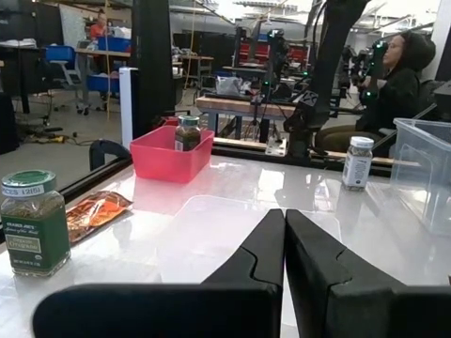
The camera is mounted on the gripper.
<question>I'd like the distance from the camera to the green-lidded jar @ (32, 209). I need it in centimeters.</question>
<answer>Looks like 29.7 cm.</answer>
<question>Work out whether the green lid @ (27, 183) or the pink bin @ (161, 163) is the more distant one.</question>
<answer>Probably the pink bin.</answer>
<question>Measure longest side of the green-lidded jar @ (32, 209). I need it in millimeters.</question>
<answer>I'd put the green-lidded jar @ (32, 209) at 113 mm.</answer>
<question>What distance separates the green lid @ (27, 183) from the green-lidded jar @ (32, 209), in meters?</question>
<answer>Just about 0.027 m.</answer>
